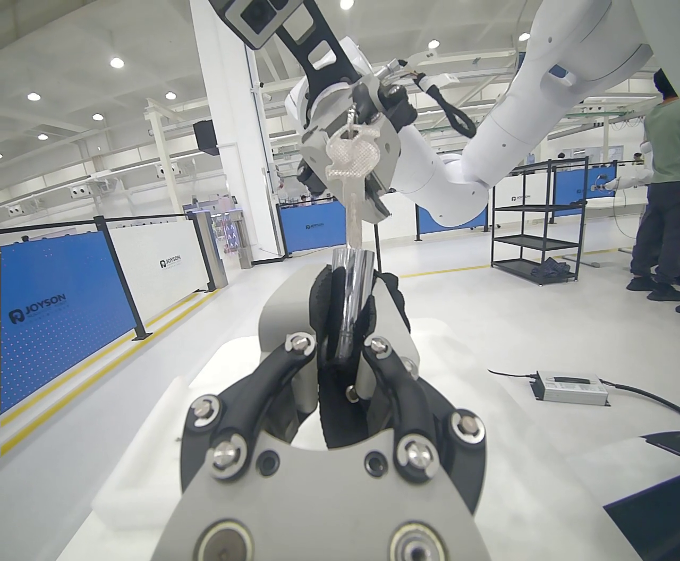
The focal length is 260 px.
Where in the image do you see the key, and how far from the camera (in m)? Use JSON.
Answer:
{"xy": [353, 159], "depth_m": 0.127}

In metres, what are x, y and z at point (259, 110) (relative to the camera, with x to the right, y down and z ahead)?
(-1.192, -3.150, 4.489)

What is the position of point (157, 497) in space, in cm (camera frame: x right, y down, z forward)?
(-19.0, 24.0, 26.8)

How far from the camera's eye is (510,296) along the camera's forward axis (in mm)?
2191

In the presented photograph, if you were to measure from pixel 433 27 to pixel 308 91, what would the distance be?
6139 mm

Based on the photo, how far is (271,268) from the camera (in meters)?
4.836

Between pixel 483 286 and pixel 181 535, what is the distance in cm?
294.2

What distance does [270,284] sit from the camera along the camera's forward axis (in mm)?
3716

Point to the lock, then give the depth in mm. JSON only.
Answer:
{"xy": [352, 271], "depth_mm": 117}

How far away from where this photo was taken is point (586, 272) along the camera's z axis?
238.6 centimetres

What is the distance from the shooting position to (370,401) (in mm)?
92

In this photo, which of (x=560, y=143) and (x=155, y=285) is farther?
(x=560, y=143)

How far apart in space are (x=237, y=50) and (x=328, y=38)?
544.7 cm

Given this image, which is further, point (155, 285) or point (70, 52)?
point (70, 52)

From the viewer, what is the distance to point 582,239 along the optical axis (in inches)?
88.53

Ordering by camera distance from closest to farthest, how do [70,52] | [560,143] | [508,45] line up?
[70,52] < [508,45] < [560,143]

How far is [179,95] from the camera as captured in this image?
4929mm

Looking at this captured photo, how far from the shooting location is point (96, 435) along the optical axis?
126.3 centimetres

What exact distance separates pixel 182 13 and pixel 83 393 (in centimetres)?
522.8
